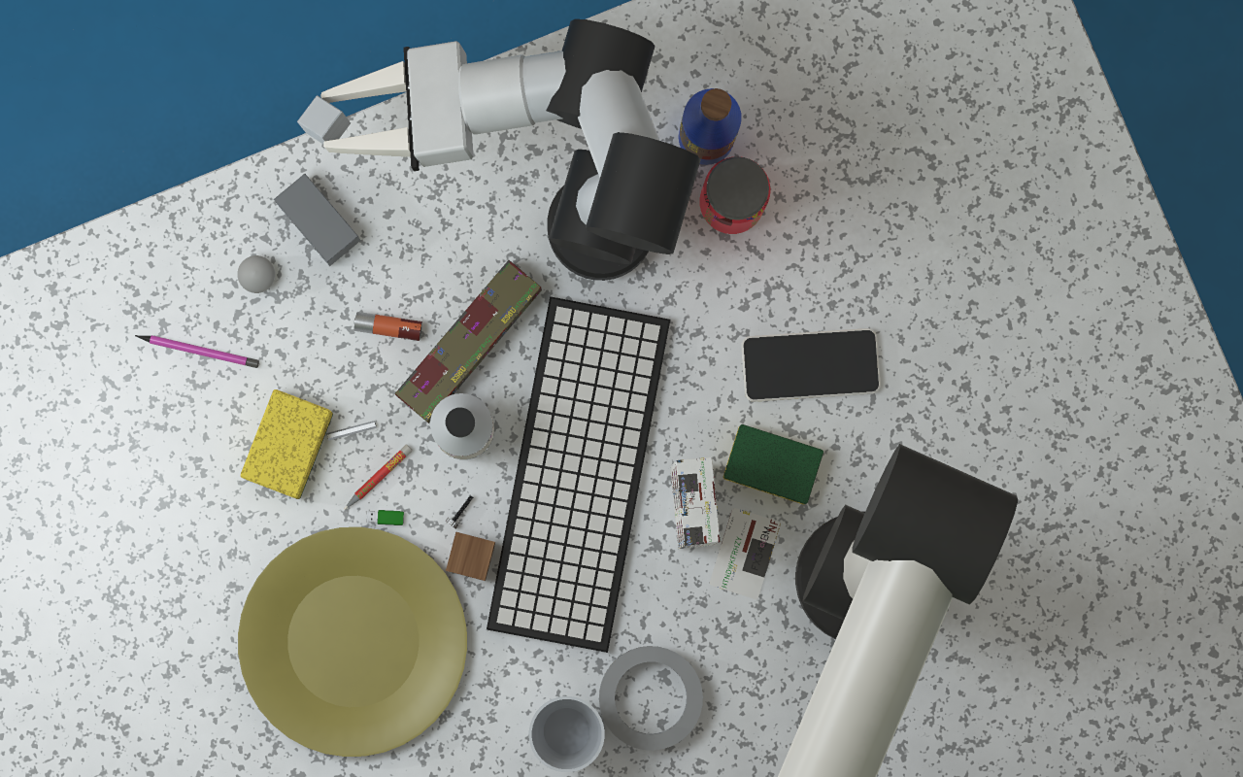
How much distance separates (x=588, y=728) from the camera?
346.0cm

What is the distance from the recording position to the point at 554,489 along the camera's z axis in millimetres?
3464

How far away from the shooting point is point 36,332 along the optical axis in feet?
11.425

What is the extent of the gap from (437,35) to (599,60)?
95.9 cm

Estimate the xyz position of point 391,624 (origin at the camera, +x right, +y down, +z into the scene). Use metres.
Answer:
(-0.242, 0.248, 3.464)

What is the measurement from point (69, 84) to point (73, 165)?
0.335 ft

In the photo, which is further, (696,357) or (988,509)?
(696,357)

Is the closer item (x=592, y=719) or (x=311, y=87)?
(x=592, y=719)

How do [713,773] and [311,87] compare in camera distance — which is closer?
[713,773]

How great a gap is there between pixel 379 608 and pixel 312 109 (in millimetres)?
542

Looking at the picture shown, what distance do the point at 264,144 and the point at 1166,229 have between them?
1.207 m

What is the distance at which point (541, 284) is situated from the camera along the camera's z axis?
3.495m

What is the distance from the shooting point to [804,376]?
3485 mm

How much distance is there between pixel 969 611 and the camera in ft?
11.416

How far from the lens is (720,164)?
338.5 cm

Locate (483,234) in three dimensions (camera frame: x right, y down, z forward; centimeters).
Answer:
(-14.7, -16.4, 349.8)

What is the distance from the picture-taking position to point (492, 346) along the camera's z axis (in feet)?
11.385
